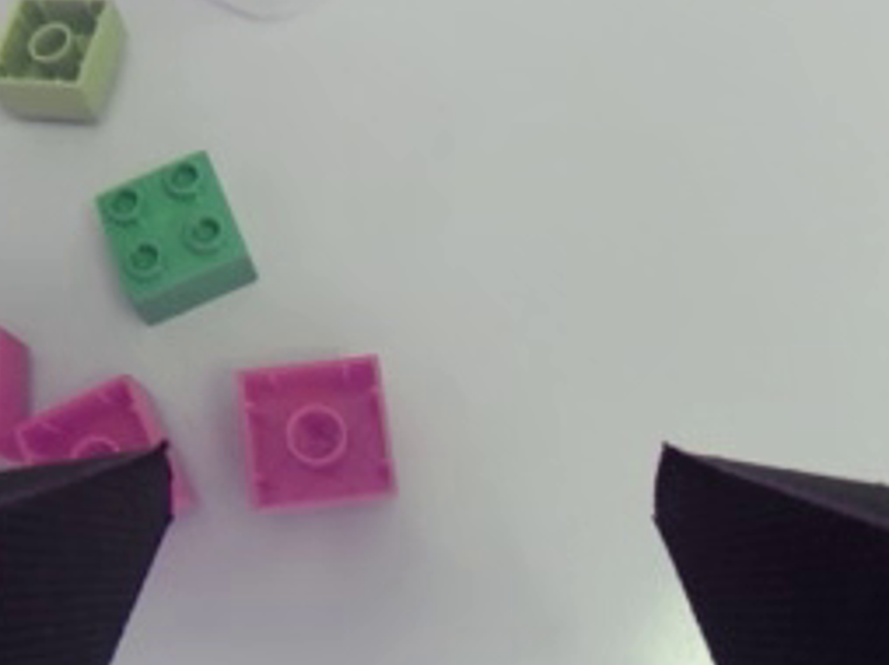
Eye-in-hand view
The span of the square magenta plastic duplo brick at (320,446) from edge to edge is 3.1 cm.
The camera sees the square magenta plastic duplo brick at (320,446) at a depth of 17.0 cm.
